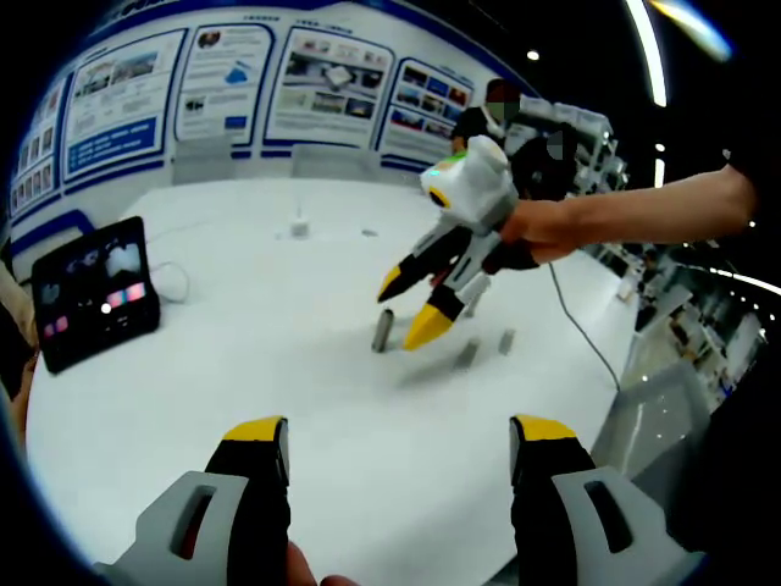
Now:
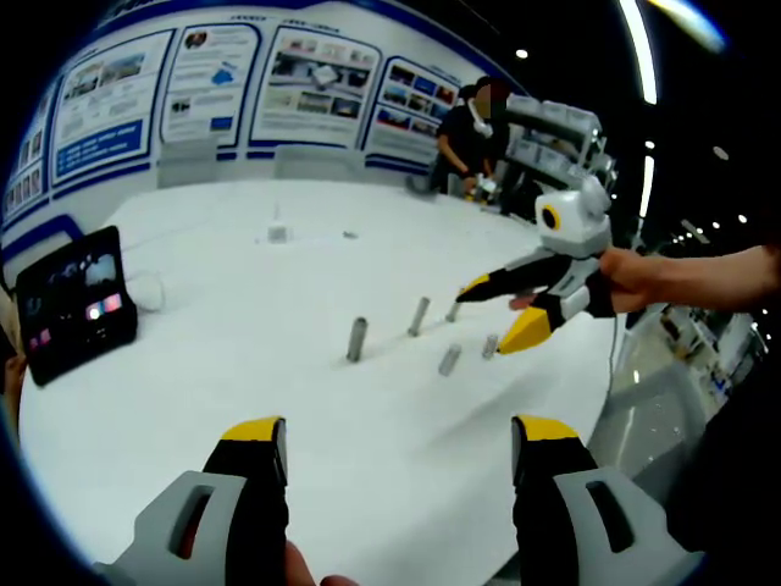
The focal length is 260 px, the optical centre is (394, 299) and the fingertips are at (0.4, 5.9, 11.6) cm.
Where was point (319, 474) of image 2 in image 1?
[324, 467]
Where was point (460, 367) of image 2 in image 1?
[477, 362]
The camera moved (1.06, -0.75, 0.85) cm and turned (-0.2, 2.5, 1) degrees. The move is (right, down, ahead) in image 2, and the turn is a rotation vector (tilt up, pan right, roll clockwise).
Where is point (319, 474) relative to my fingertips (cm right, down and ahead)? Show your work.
In image 1: (324, 467)
Lens distortion: too large to triangulate
Estimated depth ≈ 17.0 cm
Right of the camera ≈ -6.2 cm
Down from the camera ≈ 14.3 cm
Offset = (right, down, depth) − fingertips = (-6.2, 14.3, 17.0) − (0.4, 5.9, 11.6) = (-6.6, 8.4, 5.4) cm
If I closed now, would that point be between the fingertips? no
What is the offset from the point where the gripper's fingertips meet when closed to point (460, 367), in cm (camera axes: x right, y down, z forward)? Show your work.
In image 1: (477, 362)
Lens distortion: small
Without the rotation = (477, 362) rotated by (0.2, -2.5, -1) degrees = (466, 359)
Parallax in y = 359 − 367 = -8 px, too small to triangulate
Estimated depth ≈ 31.7 cm
Right of the camera ≈ 8.4 cm
Down from the camera ≈ 8.7 cm
Offset = (right, down, depth) − fingertips = (8.4, 8.7, 31.7) − (0.4, 5.9, 11.6) = (8.0, 2.8, 20.1) cm
If I closed now, would that point be between the fingertips? no
